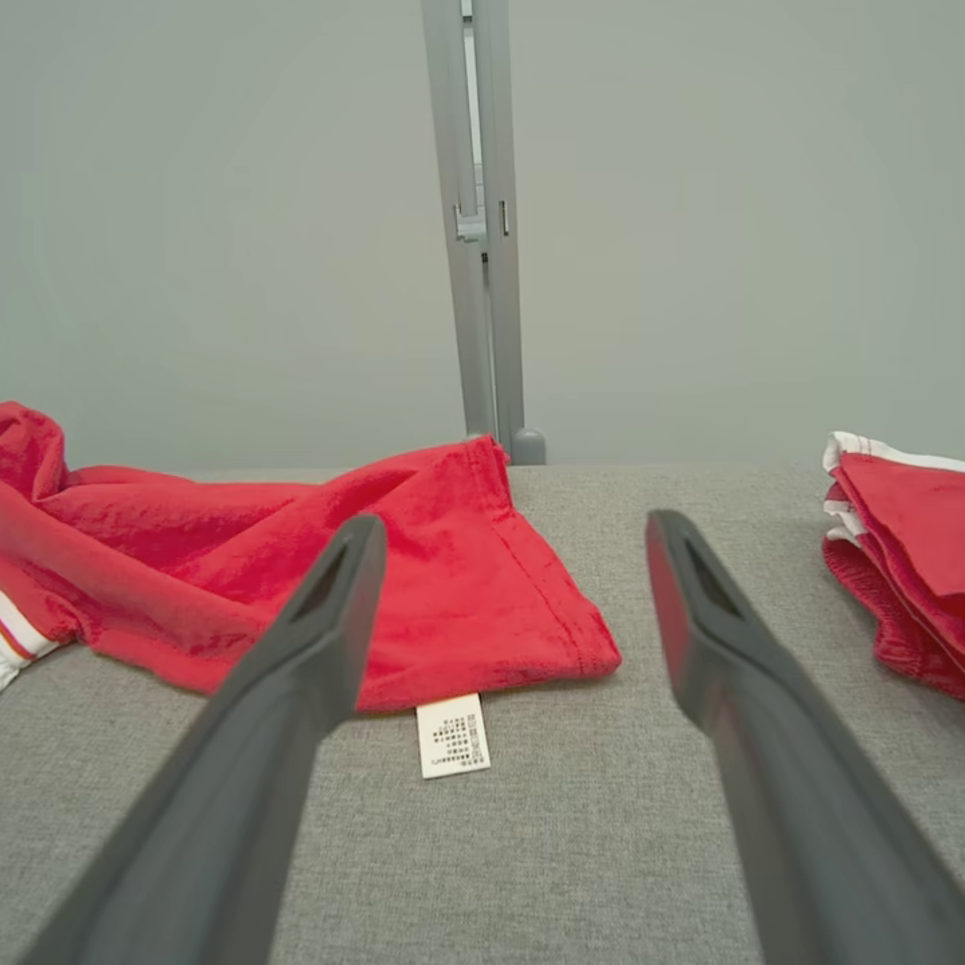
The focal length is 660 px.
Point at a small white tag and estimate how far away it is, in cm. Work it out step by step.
Location: (453, 725)
Edge pixels: (445, 701), (457, 772)
Apparent size = √((457 − 445)² + (772 − 701)²) = 72 px
True size ≈ 2.9 cm
Distance = focal length × true size / apparent size = 660 × 2.9 / 72 = 26.6 cm
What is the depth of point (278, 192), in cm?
60.2
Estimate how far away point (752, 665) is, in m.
0.08
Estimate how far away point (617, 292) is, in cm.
65.8
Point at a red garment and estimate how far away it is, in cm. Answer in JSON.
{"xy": [220, 551], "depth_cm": 33.6}
